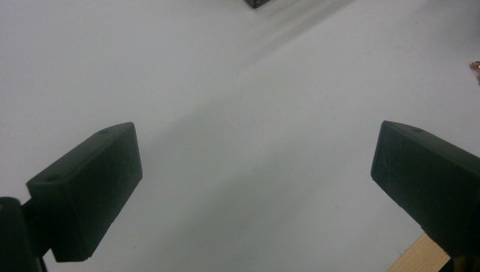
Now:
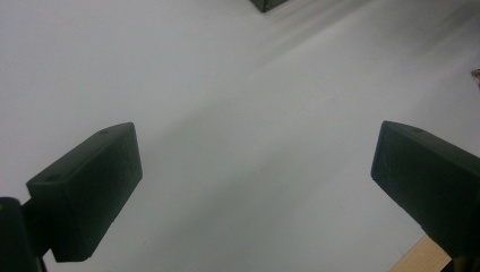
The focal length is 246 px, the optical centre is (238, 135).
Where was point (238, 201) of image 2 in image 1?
[229, 203]
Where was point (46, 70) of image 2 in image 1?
[33, 74]
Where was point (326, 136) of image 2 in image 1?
[320, 134]
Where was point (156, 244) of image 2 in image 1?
[146, 249]
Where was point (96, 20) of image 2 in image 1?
[83, 22]
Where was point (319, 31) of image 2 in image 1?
[312, 26]
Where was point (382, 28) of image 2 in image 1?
[376, 22]
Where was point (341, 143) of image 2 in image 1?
[335, 141]
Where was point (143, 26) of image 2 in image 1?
[130, 27]
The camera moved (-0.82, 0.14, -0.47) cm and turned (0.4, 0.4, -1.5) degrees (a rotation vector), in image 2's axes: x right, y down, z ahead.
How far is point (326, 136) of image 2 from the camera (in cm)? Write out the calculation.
In image 1: (320, 134)
Lens distortion: small
Without the rotation = (320, 134) rotated by (-0.4, -0.4, 1.5) degrees = (318, 138)
Parallax in x = 318 − 326 = -8 px, too small to triangulate
Depth ≈ 19.7 cm
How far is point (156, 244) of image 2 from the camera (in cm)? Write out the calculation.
In image 1: (146, 249)
Lens distortion: small
Without the rotation = (146, 249) rotated by (-0.4, -0.4, 1.5) degrees = (141, 249)
Parallax in x = 141 − 156 = -15 px
Pixels from centre = 141 − 238 = -97 px
Depth = (focal length × move right − pixels from centre × move ahead) / parallax = (246 × (-0.82) − (-97) × (-0.47)) / (-15) = (-201.72 − 45.59) / (-15) = -247.31 / (-15) = 16.5 cm
